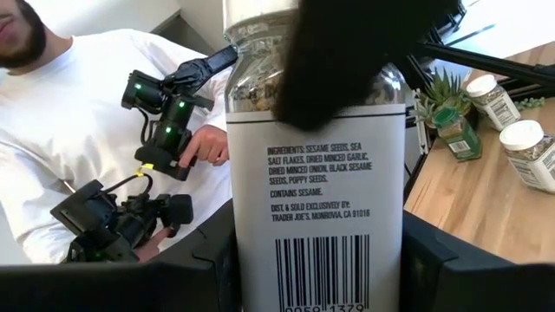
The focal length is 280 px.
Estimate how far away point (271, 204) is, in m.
0.063
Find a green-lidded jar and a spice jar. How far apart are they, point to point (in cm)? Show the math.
Green-lidded jar: pixel (455, 131), depth: about 50.9 cm
Spice jar: pixel (529, 144), depth: about 36.0 cm
Gap across the image: about 3.1 cm
Depth gap = 50.9 - 36.0 = 14.9 cm
Distance = sqrt(gap across the image^2 + depth gap^2) = sqrt(3.1^2 + 14.9^2) = 15.2 cm
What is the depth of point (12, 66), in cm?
54.3
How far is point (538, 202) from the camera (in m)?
0.398
